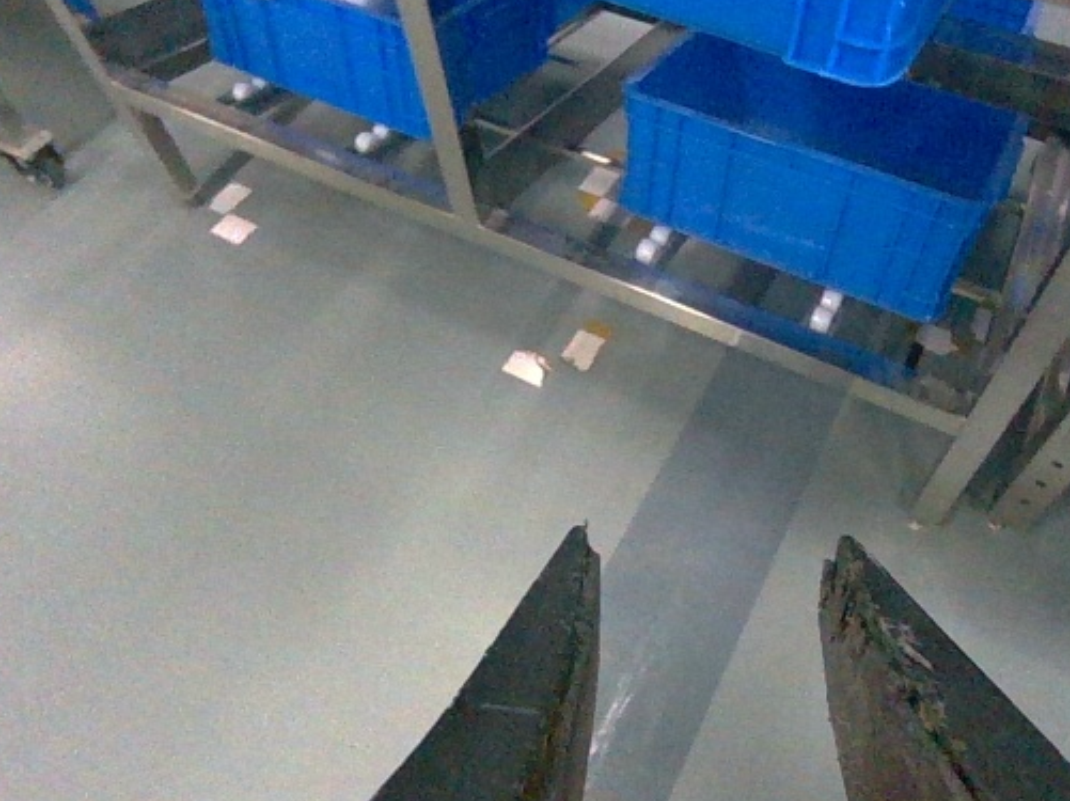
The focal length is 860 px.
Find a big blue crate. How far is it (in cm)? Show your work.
Position in the image: (861, 191)
Opposite edges: (626, 96), (980, 222)
Span in the image = √((980 − 626)² + (222 − 96)²) = 376 px
Real span ≈ 40.8 cm
Distance from the camera = focal length × real span ÷ span in the image = 860 × 40.8 ÷ 376 = 93.3 cm
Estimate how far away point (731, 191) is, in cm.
98.6
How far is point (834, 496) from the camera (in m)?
1.128
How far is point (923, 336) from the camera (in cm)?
126.9
